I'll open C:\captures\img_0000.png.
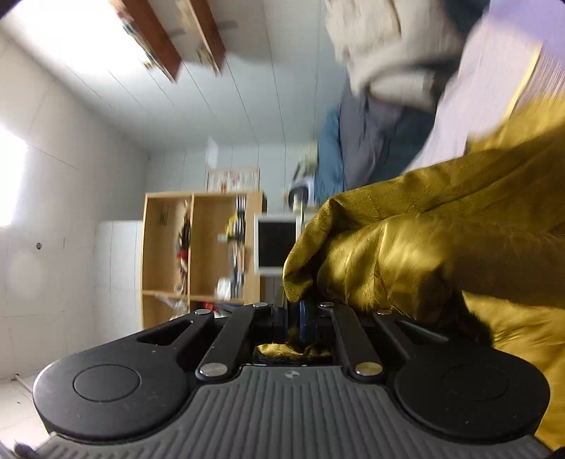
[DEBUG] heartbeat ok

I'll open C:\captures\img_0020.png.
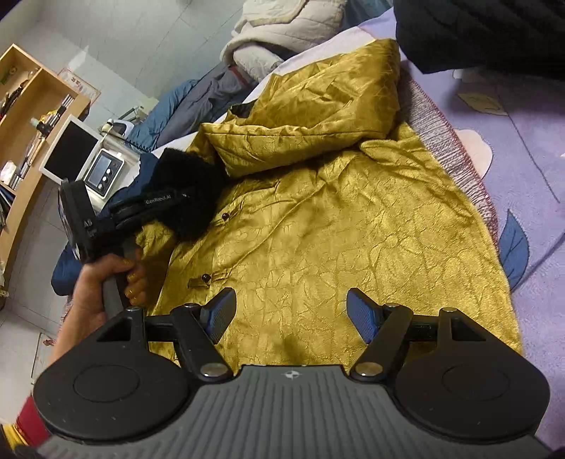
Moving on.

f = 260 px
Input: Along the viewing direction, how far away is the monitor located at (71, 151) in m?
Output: 1.01 meters
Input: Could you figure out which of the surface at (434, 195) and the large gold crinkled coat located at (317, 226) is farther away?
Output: The large gold crinkled coat located at (317, 226)
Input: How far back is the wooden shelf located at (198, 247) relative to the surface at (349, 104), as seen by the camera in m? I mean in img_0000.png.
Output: 0.25 meters
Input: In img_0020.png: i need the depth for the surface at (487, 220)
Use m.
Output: 0.13 meters
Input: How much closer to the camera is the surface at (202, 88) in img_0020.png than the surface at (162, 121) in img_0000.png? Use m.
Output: 0.80 meters
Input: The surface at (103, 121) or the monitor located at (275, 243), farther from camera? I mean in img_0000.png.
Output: The surface at (103, 121)
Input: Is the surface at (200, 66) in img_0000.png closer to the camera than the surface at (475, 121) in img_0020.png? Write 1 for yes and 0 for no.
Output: 0
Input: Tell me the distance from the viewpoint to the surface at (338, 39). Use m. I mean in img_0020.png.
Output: 0.43 meters
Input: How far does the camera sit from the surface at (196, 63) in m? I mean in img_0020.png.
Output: 1.64 meters
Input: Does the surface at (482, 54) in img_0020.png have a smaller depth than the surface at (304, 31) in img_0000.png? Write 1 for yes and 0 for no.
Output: 1
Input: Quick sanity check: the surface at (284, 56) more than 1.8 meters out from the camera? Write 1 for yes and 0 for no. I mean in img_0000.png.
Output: 0
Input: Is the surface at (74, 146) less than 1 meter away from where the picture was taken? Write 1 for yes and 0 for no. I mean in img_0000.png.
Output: 0
